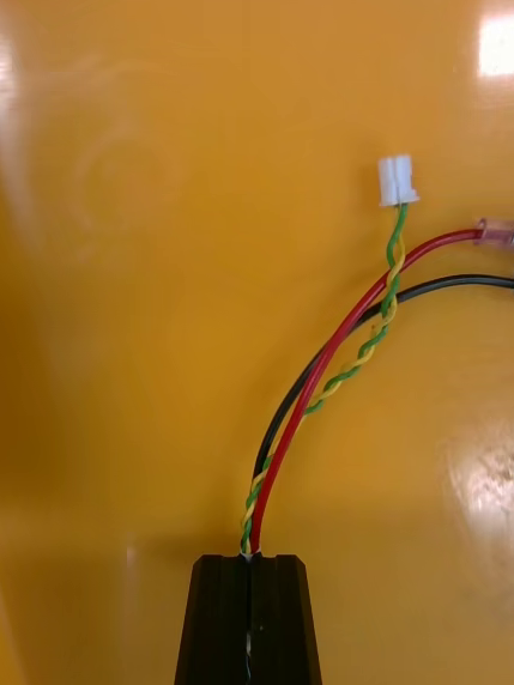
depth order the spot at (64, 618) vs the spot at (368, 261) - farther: spot at (64, 618)
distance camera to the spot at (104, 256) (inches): 3.5
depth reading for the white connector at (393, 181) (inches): 3.3
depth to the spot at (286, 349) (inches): 3.7
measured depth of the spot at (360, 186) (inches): 3.4
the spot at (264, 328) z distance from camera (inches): 3.7
